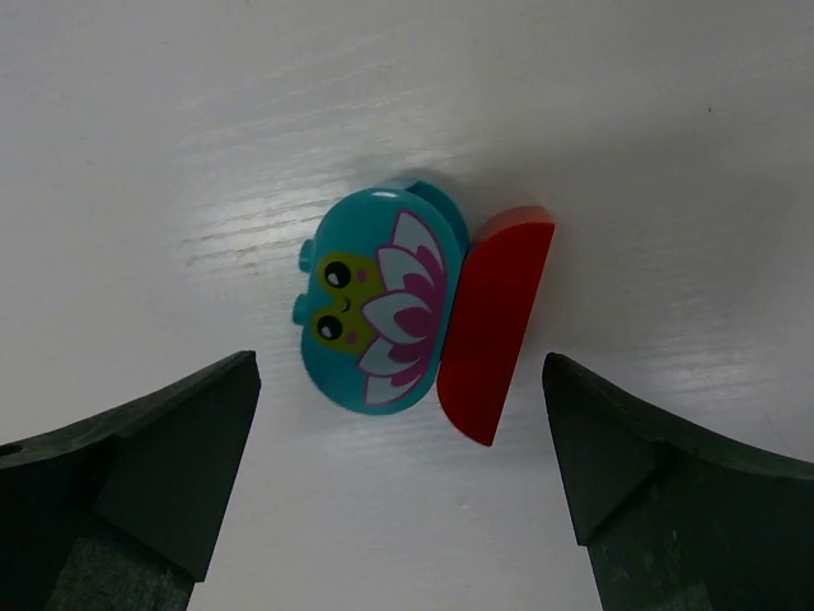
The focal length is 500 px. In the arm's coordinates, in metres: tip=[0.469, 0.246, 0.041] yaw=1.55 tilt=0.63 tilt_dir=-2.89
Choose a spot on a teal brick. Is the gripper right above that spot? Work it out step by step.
Teal brick: at (368, 301)
Where the gripper would land: (398, 366)
Error right in the picture ≈ -0.004 m
Error up in the picture ≈ 0.024 m
Picture right, in the arm's axes = (cos(yaw), sin(yaw)) = (cos(1.55), sin(1.55)) = (0.021, 1.000)
Picture up, in the arm's axes = (-sin(yaw), cos(yaw)) = (-1.000, 0.021)
Move = error right × picture right + error up × picture up = -0.004 × (0.021, 1.000) + 0.024 × (-1.000, 0.021) = (-0.024, -0.003) m
Goal = tip + move = (0.469, 0.246) + (-0.024, -0.003) = (0.445, 0.243) m
Length of the move = √((-0.024)² + (-0.003)²) = 0.024 m
Lined up (within 0.02 m)? 0.024 ≥ 0.02, so no
